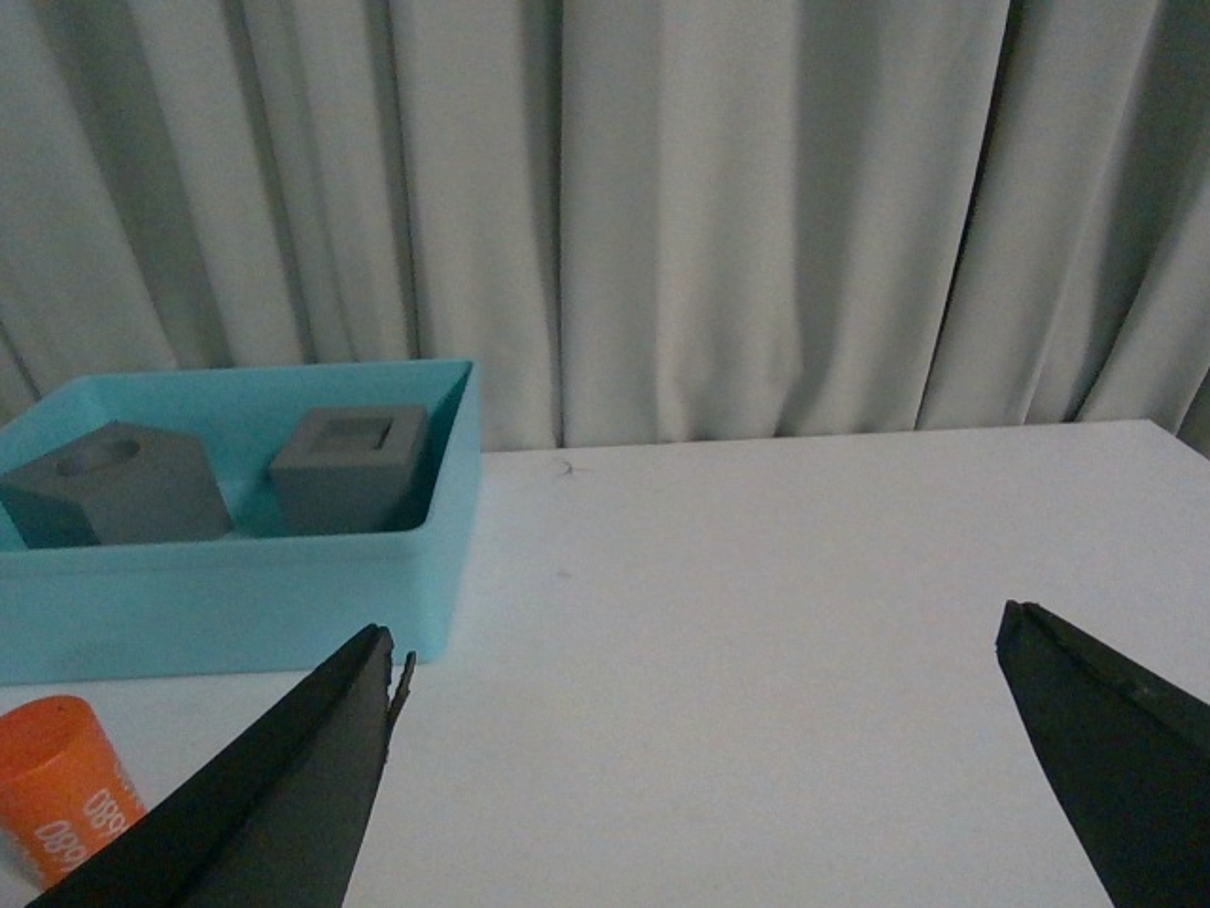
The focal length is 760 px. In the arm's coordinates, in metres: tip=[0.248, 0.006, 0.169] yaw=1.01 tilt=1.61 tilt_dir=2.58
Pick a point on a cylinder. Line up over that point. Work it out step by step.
Cylinder: pixel (57, 804)
Spot straight below the gripper: below the image
Offset right in the image ≈ -0.246 m
Offset up in the image ≈ 0.132 m
Image right, in the arm's axes = (cos(yaw), sin(yaw)) = (cos(1.01), sin(1.01)) = (0.532, 0.847)
Image up, in the arm's axes = (-sin(yaw), cos(yaw)) = (-0.847, 0.532)
Move = offset right * image right + offset up * image up = -0.246 * (0.532, 0.847) + 0.132 * (-0.847, 0.532) = (-0.243, -0.138) m
Goal = tip + move = (0.248, 0.006) + (-0.243, -0.138) = (0.005, -0.132) m
Length of the move = sqrt((-0.243)^2 + (-0.138)^2) = 0.279 m
Lined up before moving (within 0.02 m)? 0.279 >= 0.02, so no
